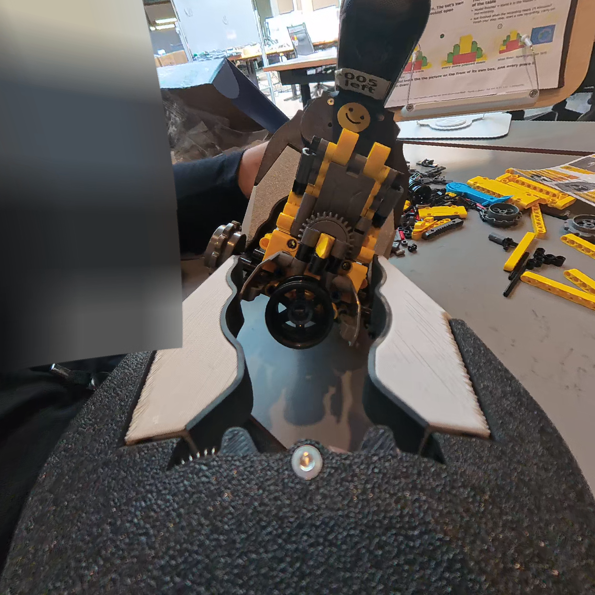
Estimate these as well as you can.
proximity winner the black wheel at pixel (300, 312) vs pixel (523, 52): The black wheel at pixel (300, 312).
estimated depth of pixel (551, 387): 187 millimeters.
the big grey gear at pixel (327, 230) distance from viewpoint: 135 millimeters.
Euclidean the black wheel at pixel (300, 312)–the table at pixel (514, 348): 188 millimeters.
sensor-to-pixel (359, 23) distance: 141 millimeters.
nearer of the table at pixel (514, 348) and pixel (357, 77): Pixel (357, 77).
